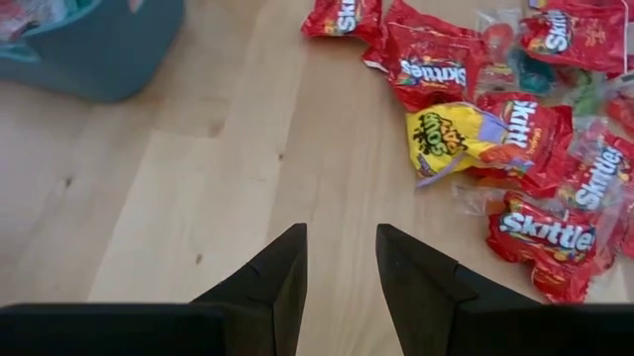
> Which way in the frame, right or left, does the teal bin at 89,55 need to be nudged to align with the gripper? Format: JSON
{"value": "right"}
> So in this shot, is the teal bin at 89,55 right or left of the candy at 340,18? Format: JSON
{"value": "left"}
